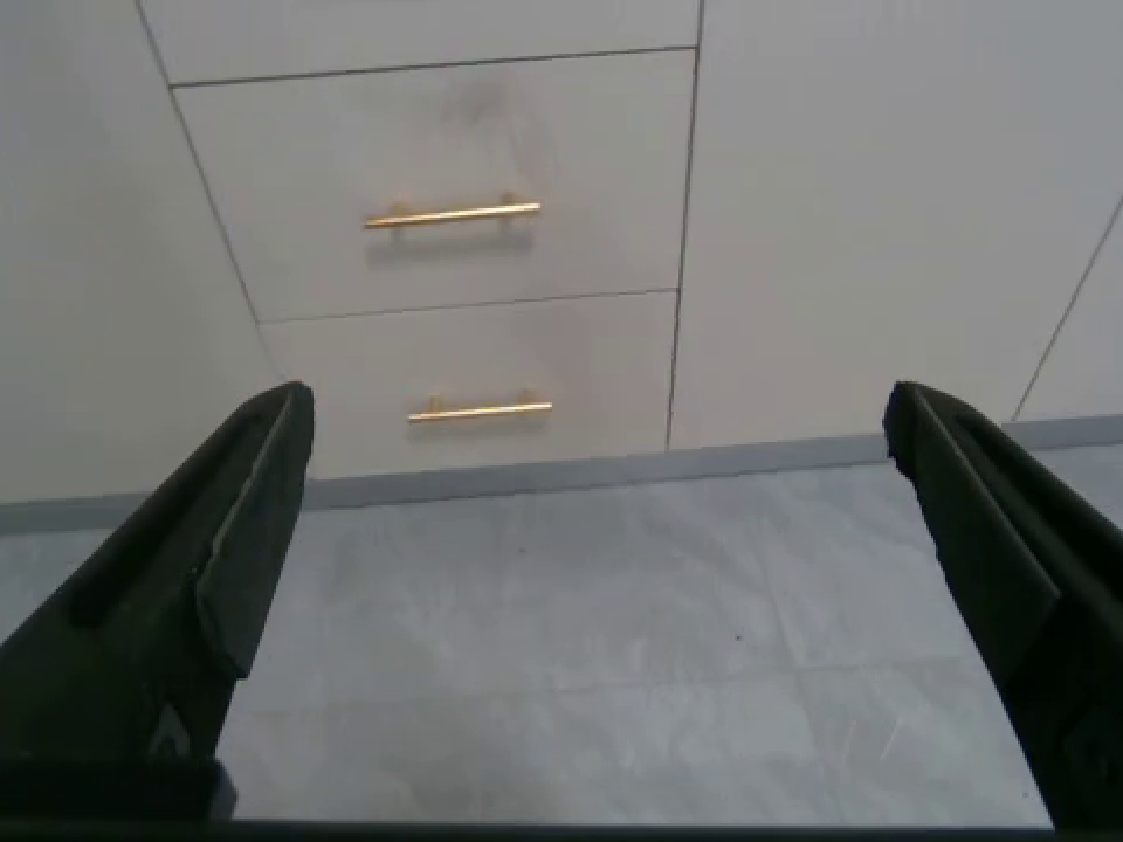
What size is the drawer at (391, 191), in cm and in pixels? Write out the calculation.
Physical size ≈ 42.3 cm
Endpoints: (218, 205), (684, 168)
Apparent size = √((684 − 218)² + (205 − 168)²) = 467 px
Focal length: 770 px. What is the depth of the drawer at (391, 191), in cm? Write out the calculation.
Depth = focal length × physical size / apparent size = 770 × 42.3 / 467 = 69.7 cm
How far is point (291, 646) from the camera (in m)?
0.850
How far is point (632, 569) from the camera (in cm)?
88.0
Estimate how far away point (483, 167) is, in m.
0.682
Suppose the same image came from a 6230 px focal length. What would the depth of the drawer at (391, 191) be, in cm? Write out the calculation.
Depth = focal length × physical size / apparent size = 6230 × 42.3 / 467 = 564.3 cm
